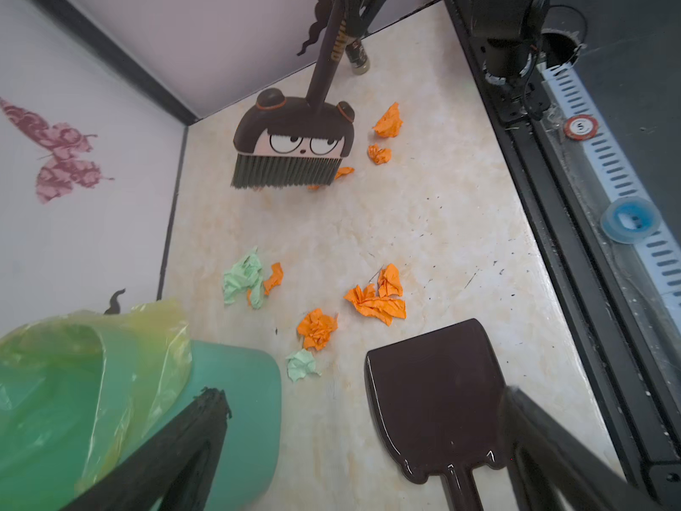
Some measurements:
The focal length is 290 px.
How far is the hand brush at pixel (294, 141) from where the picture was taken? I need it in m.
0.335
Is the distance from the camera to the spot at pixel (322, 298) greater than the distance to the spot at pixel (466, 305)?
yes
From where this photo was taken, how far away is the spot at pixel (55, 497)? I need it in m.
0.340
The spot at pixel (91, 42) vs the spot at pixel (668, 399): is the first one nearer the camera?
no
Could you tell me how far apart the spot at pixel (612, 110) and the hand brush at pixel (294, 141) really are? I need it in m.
0.434
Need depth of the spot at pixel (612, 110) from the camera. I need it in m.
0.364
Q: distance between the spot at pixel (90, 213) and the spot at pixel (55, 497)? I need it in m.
0.463
